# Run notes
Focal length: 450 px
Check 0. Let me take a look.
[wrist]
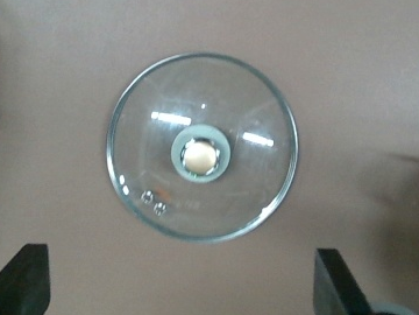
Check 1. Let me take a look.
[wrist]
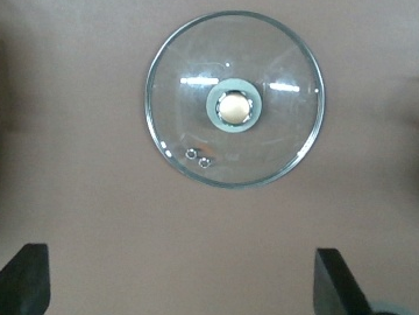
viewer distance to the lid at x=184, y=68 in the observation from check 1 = 60.8 centimetres
